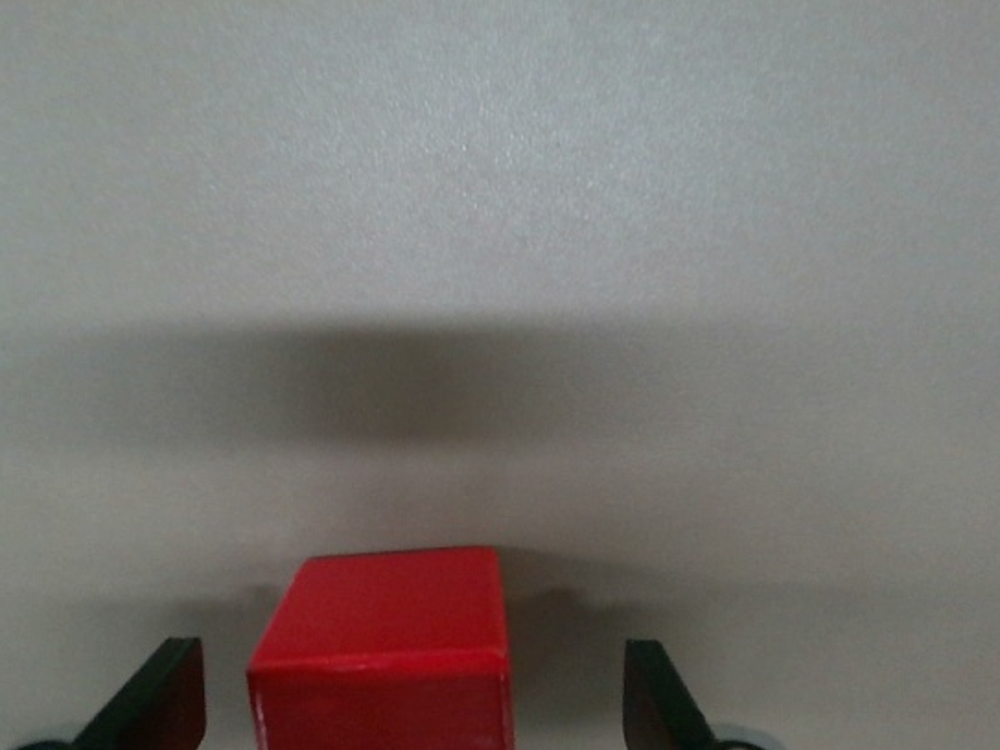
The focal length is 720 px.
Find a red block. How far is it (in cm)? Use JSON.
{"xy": [378, 664], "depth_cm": 12.8}
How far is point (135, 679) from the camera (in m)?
0.129
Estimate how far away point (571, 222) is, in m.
0.157
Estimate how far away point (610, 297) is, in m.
0.160
